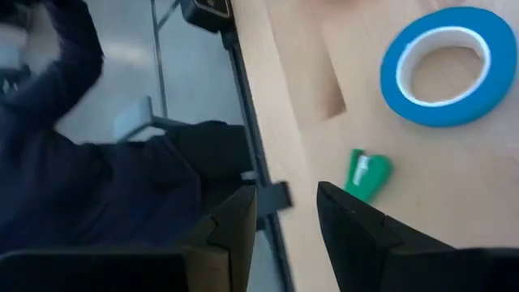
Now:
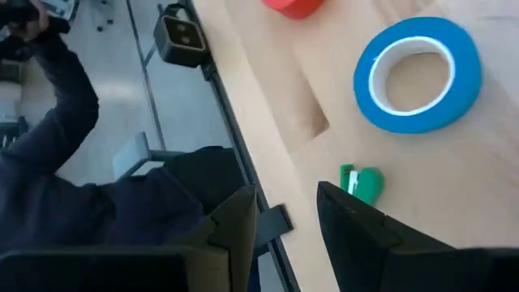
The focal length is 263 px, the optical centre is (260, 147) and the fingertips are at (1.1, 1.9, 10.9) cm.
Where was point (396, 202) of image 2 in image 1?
[400, 191]
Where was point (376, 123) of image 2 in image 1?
[397, 111]
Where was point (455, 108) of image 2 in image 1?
[480, 106]
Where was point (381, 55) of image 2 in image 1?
[415, 41]
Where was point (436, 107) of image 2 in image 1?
[461, 102]
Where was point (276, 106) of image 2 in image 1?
[294, 83]
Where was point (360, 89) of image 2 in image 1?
[386, 74]
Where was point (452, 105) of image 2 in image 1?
[477, 103]
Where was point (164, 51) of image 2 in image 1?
[188, 10]
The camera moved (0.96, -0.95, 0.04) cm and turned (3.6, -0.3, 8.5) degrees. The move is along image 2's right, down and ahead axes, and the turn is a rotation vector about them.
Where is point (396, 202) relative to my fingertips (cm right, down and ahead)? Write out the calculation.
In image 1: (400, 191)
Lens distortion: small
With the camera's turn undone = (400, 191) rotated by (-3.6, 0.3, -8.5) degrees = (409, 187)
Disparity in y = 187 - 202 = -15 px
Pixels from centre = 187 - 147 = 40 px
Depth = (focal length · move down - pixels from centre · move ahead) / disparity = (263 · (-0.95) - 40 · 0.04) / (-15) = (-249.85 - 1.6) / (-15) = -251.45 / (-15) = 16.8 cm
Right of the camera = (x - centre x) · depth / focal length = (396 - 260) · 16.8 / 263 = 8.7 cm
Down from the camera = (y - centre y) · depth / focal length = (202 - 147) · 16.8 / 263 = 3.5 cm
Offset = (right, down, depth) - fingertips = (8.7, 3.5, 16.8) - (1.1, 1.9, 10.9) = (7.6, 1.6, 5.9) cm
If I closed now, would that point be between the fingertips? no
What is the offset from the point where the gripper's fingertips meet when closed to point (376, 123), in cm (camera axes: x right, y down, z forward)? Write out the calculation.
In image 1: (397, 111)
Lens distortion: small
With the camera's turn undone = (397, 111) rotated by (-3.6, 0.3, -8.5) degrees = (392, 108)
Disparity in x = 392 - 376 = 16 px
Pixels from centre = 392 - 260 = 132 px
Depth = (focal length · move right - pixels from centre · move ahead) / disparity = (263 · 0.96 - 132 · 0.04) / 16 = (252.48 - 5.28) / 16 = 247.2 / 16 = 15.4 cm
Right of the camera = (x - centre x) · depth / focal length = (376 - 260) · 15.4 / 263 = 6.8 cm
Down from the camera = (y - centre y) · depth / focal length = (123 - 147) · 15.4 / 263 = -1.4 cm
Offset = (right, down, depth) - fingertips = (6.8, -1.4, 15.4) - (1.1, 1.9, 10.9) = (5.7, -3.3, 4.5) cm
If I closed now, would that point be between the fingertips? no
